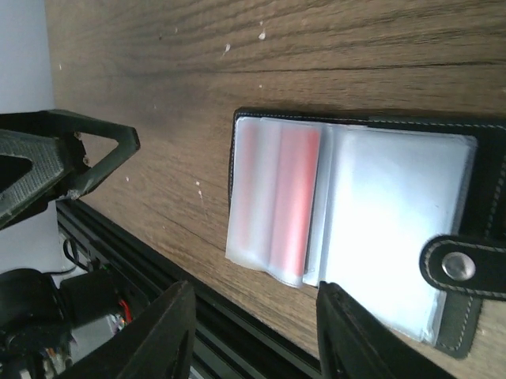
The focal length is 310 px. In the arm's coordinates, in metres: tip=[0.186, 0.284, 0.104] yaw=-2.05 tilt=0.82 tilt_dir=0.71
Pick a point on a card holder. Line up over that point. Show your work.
Card holder: pixel (484, 208)
Spot straight below the gripper: (372, 241)
Gap right in the image ≈ 0.042 m
Gap up in the image ≈ 0.022 m
Image right, in the arm's axes = (cos(yaw), sin(yaw)) = (cos(-2.05), sin(-2.05)) = (-0.461, -0.887)
Image up, in the arm's axes = (-sin(yaw), cos(yaw)) = (0.887, -0.461)
Move = gap right × image right + gap up × image up = 0.042 × (-0.461, -0.887) + 0.022 × (0.887, -0.461) = (0.000, -0.047) m
Target = tip + move = (0.186, 0.284) + (0.000, -0.047) = (0.186, 0.237) m
Length of the move = √(0.000² + (-0.047)²) = 0.047 m
Already lined up (within 0.02 m)? 0.047 ≥ 0.02, so no
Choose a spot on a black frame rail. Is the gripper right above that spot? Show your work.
Black frame rail: pixel (236, 347)
Spot straight below the gripper: (372, 241)
Gap right in the image ≈ -0.116 m
Gap up in the image ≈ -0.124 m
Image right, in the arm's axes = (cos(yaw), sin(yaw)) = (cos(-2.05), sin(-2.05)) = (-0.461, -0.887)
Image up, in the arm's axes = (-sin(yaw), cos(yaw)) = (0.887, -0.461)
Move = gap right × image right + gap up × image up = -0.116 × (-0.461, -0.887) + (-0.124) × (0.887, -0.461) = (-0.057, 0.160) m
Target = tip + move = (0.186, 0.284) + (-0.057, 0.160) = (0.129, 0.444) m
Length of the move = √((-0.057)² + 0.160²) = 0.170 m
Lined up (within 0.02 m)? 0.170 ≥ 0.02, so no
